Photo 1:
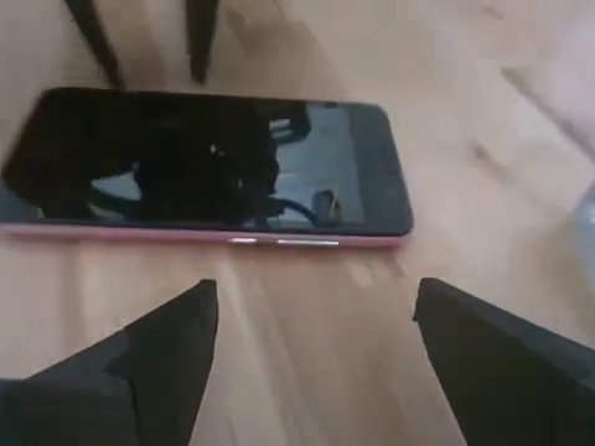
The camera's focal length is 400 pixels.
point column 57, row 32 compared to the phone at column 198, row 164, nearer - The phone at column 198, row 164
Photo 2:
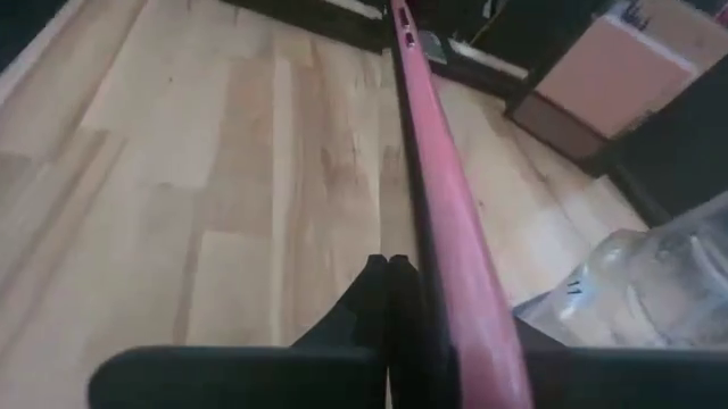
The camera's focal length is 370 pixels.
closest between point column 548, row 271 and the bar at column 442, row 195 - The bar at column 442, row 195
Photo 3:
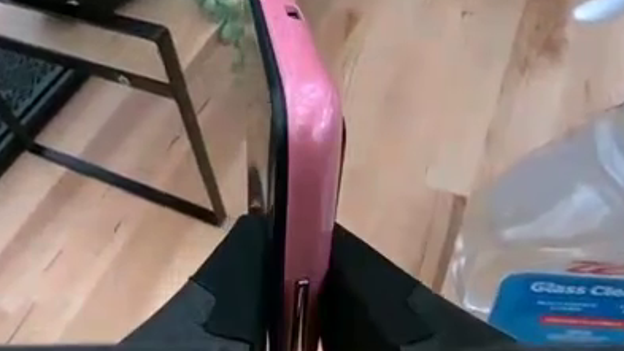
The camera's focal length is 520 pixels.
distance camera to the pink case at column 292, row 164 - 7.3 cm
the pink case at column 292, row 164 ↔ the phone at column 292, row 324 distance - 2.7 cm
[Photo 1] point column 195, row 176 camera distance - 14.5 cm
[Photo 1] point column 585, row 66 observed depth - 23.3 cm
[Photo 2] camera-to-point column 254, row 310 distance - 21.2 cm
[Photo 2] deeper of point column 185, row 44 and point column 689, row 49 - Point column 689, row 49
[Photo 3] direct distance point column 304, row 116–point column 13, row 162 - 44.2 cm
